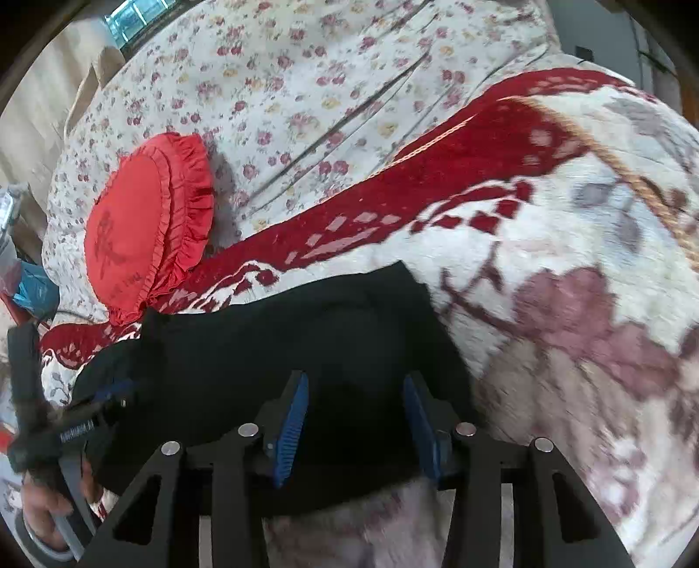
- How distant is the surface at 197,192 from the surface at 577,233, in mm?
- 476 mm or so.
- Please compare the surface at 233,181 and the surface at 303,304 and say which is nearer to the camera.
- The surface at 303,304 is closer to the camera.
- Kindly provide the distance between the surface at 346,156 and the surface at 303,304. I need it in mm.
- roughly 310 mm
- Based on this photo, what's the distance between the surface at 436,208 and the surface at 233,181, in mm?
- 346 mm
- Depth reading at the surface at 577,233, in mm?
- I'd estimate 139 mm.
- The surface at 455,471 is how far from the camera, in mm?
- The camera is 64 mm from the surface at 455,471.
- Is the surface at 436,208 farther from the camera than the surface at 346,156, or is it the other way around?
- Probably the surface at 346,156.
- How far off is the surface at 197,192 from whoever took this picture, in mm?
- Roughly 345 mm from the viewpoint.
